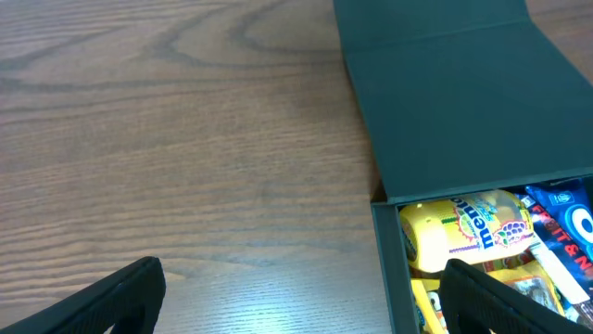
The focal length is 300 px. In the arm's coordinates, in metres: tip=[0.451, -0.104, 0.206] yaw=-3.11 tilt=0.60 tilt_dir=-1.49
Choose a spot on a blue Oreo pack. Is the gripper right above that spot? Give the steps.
Blue Oreo pack: pixel (562, 199)
Spot straight below the gripper: (305, 230)
Gap right in the image ≈ 0.220 m
Gap up in the image ≈ 0.031 m
Image right, in the arm's axes = (cos(yaw), sin(yaw)) = (cos(-3.11), sin(-3.11)) = (-1.000, -0.032)
Image up, in the arm's axes = (-sin(yaw), cos(yaw)) = (0.032, -1.000)
Move = gap right × image right + gap up × image up = 0.220 × (-1.000, -0.032) + 0.031 × (0.032, -1.000) = (-0.219, -0.038) m
New position = tip + move = (0.451, -0.104) + (-0.219, -0.038) = (0.232, -0.142) m
Length of the move = √((-0.219)² + (-0.038)²) = 0.222 m
Lined up (within 0.02 m)? 0.222 ≥ 0.02, so no
